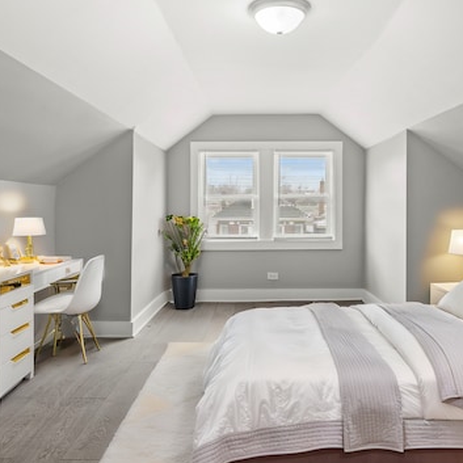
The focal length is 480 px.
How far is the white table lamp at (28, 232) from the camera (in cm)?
408.8
